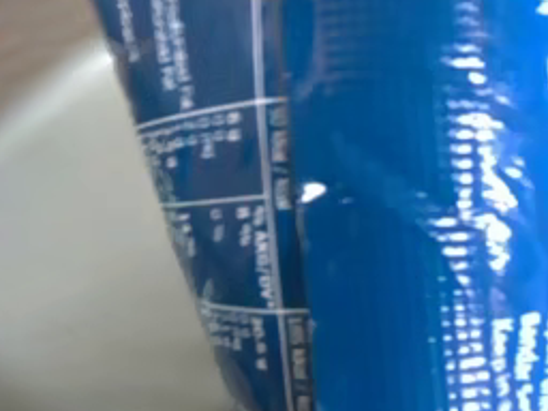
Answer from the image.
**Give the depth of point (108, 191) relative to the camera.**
44 cm.

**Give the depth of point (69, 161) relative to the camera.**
45 cm.

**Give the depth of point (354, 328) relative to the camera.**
6 cm.

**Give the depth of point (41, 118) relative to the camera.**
45 cm.

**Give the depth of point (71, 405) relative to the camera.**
42 cm.

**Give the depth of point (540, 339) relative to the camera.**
6 cm.

